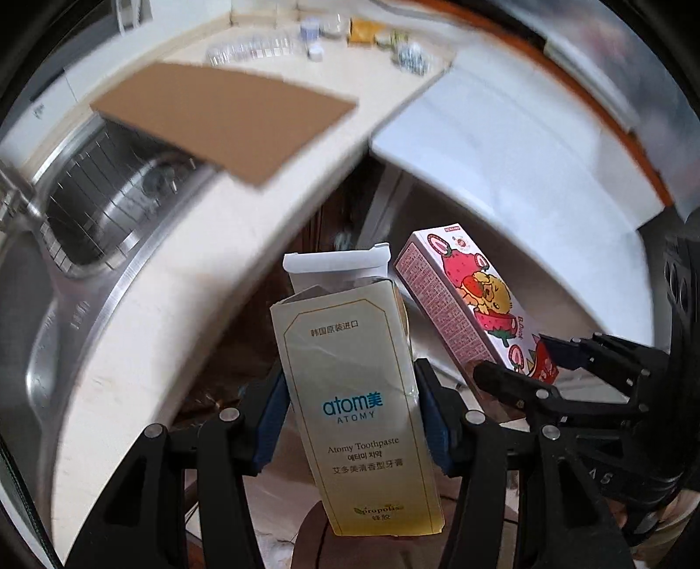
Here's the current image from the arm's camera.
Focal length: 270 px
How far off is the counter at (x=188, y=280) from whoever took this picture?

about 6.8 in

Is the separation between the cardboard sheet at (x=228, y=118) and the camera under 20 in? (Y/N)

Y

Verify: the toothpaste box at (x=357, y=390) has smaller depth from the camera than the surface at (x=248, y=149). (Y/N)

Y

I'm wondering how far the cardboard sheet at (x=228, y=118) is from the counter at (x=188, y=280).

about 7.2 in

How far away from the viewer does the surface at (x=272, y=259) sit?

about 8.7 in

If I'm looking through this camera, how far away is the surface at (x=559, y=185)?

about 11.8 in

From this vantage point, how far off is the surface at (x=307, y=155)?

about 8.8 in

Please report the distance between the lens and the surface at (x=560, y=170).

about 12.5 in

